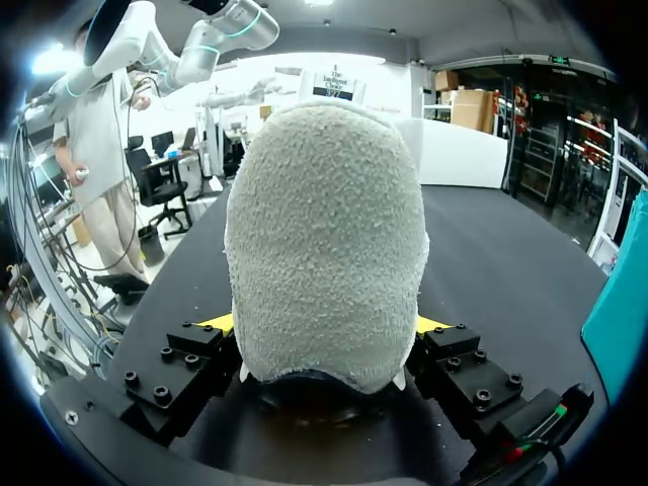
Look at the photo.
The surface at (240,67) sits 1.5 m from the camera.
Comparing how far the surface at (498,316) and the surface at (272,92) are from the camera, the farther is the surface at (272,92).
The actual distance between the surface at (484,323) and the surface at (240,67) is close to 2.4 m.
